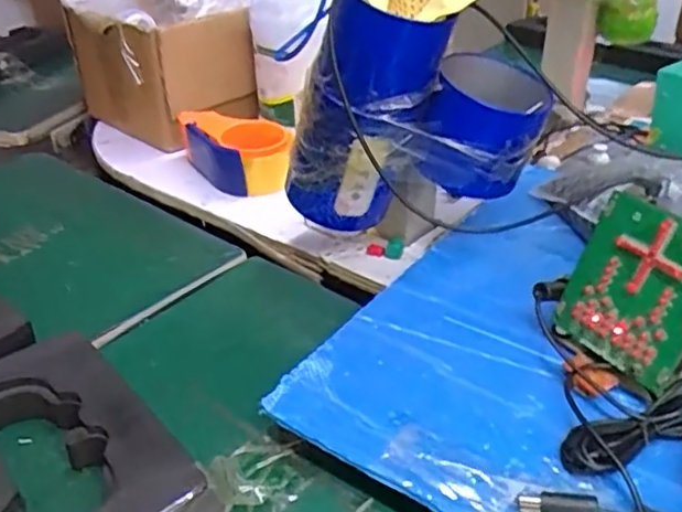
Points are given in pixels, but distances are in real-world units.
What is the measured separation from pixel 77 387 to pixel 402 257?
12.23 inches

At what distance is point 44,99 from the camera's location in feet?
3.961

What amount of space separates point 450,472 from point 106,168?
689 mm

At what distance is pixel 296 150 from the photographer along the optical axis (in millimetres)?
559

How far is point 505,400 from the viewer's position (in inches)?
17.19

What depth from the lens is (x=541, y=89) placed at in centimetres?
52.6

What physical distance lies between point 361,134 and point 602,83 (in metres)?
0.798

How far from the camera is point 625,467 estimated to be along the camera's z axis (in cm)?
37.9

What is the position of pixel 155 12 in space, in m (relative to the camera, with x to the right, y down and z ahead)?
(-0.254, -0.333, 0.911)

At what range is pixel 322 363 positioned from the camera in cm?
47.2

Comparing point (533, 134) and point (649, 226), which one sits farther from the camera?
point (533, 134)

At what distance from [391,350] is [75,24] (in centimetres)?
78.0

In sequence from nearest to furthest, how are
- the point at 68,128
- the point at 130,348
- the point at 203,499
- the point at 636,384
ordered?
the point at 203,499
the point at 636,384
the point at 130,348
the point at 68,128

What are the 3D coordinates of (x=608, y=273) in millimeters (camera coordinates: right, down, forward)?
(176, 11, 433)

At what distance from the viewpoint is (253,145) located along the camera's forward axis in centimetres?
76.4

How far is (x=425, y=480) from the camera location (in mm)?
390

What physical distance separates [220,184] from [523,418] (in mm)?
528

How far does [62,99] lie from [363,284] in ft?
2.653

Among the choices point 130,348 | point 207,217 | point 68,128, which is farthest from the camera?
point 68,128

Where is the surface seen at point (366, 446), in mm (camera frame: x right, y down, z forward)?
(16, 118, 410)

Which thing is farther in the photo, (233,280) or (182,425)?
(233,280)

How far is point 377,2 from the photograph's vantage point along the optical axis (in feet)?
1.635

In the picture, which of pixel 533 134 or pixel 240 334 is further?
pixel 240 334
